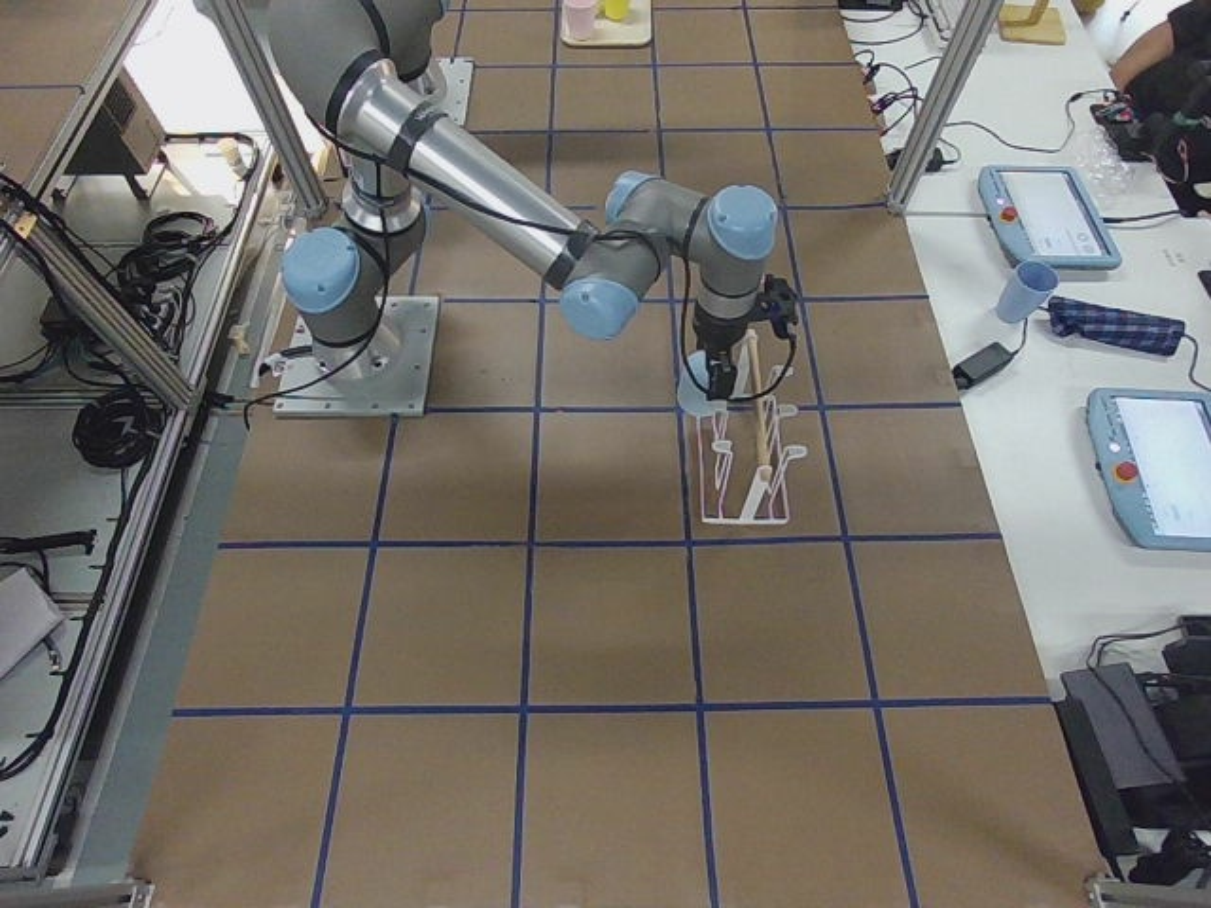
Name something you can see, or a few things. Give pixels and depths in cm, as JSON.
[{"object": "blue folded umbrella", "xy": [1134, 330], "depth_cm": 130.3}, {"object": "aluminium frame post", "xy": [969, 42], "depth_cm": 110.2}, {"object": "blue cup on desk", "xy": [1030, 282], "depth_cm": 131.2}]
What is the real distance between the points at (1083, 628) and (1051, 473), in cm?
27.0
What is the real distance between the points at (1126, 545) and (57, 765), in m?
2.139
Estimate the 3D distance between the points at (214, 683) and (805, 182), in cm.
138.8
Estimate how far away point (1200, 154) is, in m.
1.759
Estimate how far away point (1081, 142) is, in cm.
160.4
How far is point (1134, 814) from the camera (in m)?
0.896
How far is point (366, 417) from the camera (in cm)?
117.7
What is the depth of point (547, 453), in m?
1.146
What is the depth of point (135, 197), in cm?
236.7
